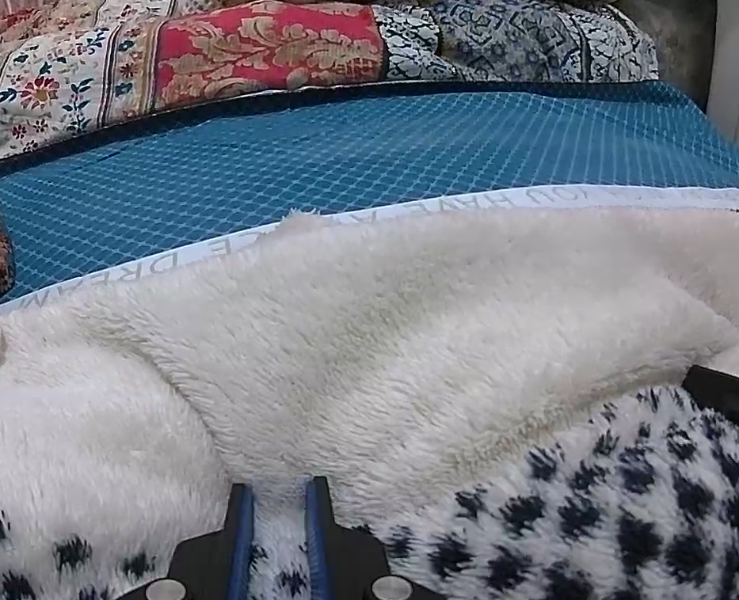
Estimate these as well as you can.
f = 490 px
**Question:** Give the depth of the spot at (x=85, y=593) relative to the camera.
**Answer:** 7.7 centimetres

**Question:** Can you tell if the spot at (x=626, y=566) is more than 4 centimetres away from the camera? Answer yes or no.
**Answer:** Yes

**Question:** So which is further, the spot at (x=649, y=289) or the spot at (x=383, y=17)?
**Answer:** The spot at (x=383, y=17)

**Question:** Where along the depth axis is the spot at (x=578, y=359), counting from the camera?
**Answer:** 13.0 centimetres

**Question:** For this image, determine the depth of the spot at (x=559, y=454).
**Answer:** 11.4 centimetres

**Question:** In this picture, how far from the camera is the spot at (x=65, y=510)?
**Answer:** 8.5 centimetres

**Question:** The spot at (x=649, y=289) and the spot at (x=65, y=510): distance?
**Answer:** 19.1 centimetres

